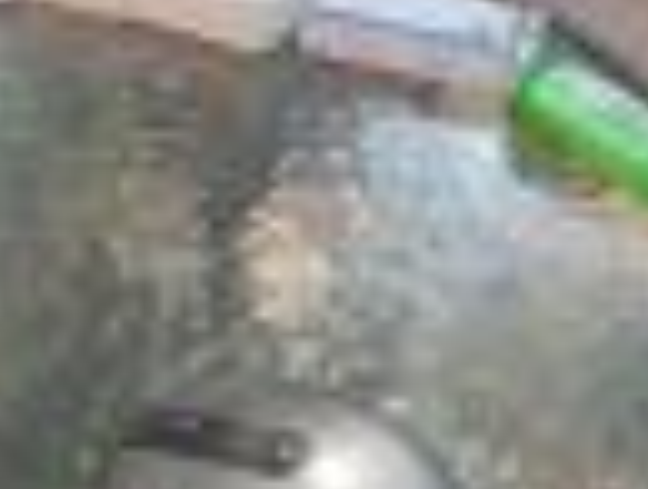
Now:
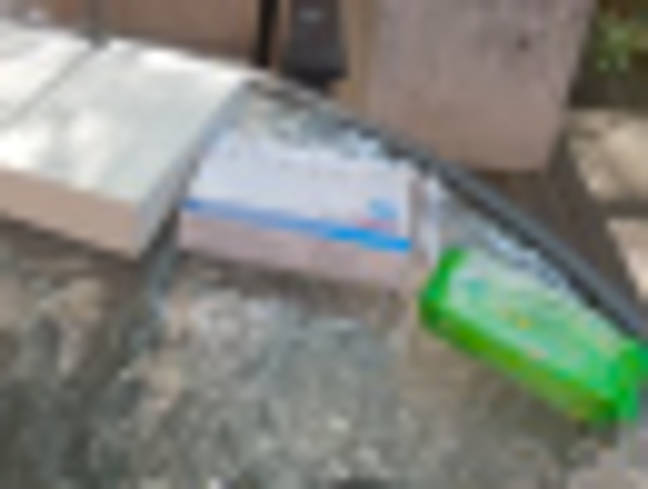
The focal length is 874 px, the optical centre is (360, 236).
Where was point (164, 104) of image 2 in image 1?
out of view
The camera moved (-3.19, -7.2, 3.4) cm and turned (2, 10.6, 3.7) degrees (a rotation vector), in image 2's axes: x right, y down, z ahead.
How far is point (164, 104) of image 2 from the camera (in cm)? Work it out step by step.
Same point in image 1: out of view, so can't triangulate
Estimated depth ≈ 39.4 cm
